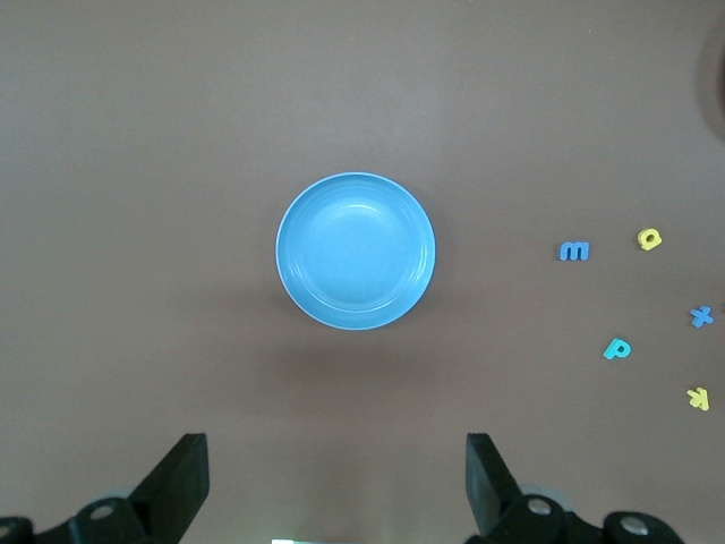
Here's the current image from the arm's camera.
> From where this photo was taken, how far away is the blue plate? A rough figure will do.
559 millimeters
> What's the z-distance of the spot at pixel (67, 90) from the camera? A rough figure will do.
521 millimeters
